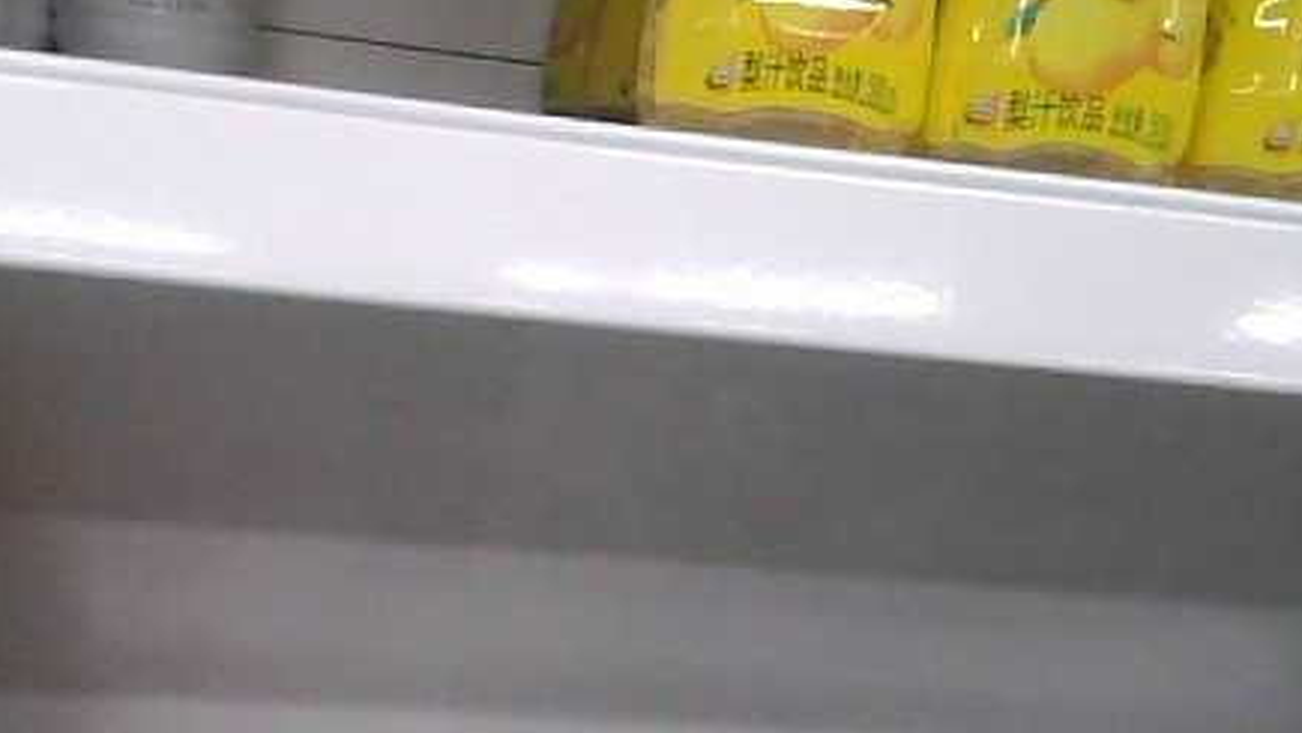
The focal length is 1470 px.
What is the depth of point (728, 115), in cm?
32.5
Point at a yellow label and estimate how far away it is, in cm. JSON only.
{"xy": [1070, 19], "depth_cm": 31.6}
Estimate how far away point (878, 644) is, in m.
0.663
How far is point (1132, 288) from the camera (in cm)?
25.6
